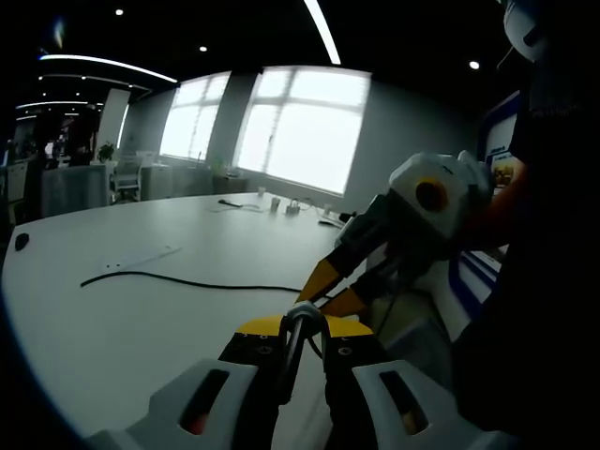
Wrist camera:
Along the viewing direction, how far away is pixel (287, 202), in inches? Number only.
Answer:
77.1
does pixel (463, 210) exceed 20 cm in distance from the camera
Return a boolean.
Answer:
false
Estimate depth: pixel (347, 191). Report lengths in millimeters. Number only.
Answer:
2424
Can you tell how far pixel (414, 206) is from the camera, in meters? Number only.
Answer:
0.145
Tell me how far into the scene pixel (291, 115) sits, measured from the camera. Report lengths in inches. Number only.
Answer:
100.5
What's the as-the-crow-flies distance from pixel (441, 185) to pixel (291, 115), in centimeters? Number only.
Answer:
292.3
